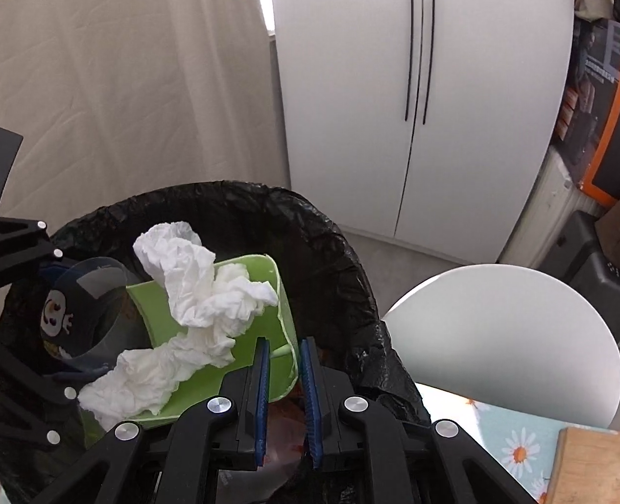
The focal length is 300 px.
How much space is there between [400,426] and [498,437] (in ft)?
0.893

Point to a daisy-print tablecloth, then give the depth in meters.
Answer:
[499, 442], 0.218 meters

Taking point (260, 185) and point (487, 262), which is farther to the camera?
point (487, 262)

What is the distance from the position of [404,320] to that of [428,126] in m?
0.851

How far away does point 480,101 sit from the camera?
776 mm

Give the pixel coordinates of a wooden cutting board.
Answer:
[592,476]

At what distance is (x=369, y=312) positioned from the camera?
0.121 metres

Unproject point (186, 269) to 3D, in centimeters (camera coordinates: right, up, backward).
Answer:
(-4.9, -0.6, -11.3)

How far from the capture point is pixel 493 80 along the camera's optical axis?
705mm

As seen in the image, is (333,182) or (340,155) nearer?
(340,155)

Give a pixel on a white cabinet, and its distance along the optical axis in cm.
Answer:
(377, 94), 91.6 cm

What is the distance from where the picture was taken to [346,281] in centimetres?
14.1

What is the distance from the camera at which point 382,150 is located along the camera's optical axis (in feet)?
3.497

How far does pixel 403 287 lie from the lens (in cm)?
125.2

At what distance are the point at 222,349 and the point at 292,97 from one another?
1118 mm

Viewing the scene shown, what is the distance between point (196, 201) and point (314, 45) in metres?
0.940

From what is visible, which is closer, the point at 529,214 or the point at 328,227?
the point at 328,227

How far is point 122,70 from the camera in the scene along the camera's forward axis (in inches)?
16.71

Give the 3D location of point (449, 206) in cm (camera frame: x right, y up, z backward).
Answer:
(56.2, 18.7, -110.9)

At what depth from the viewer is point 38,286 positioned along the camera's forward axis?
146 millimetres

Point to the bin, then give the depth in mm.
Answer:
(343, 260), 145 mm
